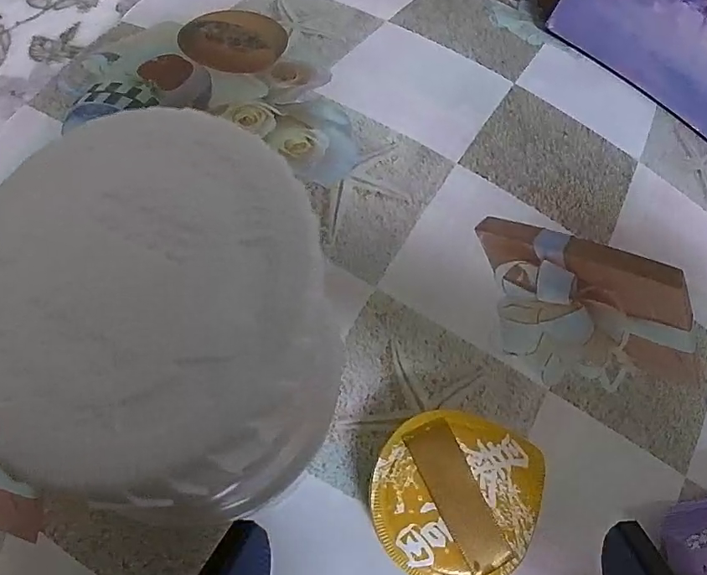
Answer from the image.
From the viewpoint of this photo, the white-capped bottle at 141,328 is 5.1 cm away.
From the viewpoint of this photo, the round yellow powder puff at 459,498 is 12.7 cm away.
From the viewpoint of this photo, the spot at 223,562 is 9.2 cm away.
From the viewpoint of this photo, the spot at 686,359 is 16.8 cm away.
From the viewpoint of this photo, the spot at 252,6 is 22.0 cm away.
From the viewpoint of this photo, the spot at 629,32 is 21.0 cm away.
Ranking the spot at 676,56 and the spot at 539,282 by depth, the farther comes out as the spot at 676,56.
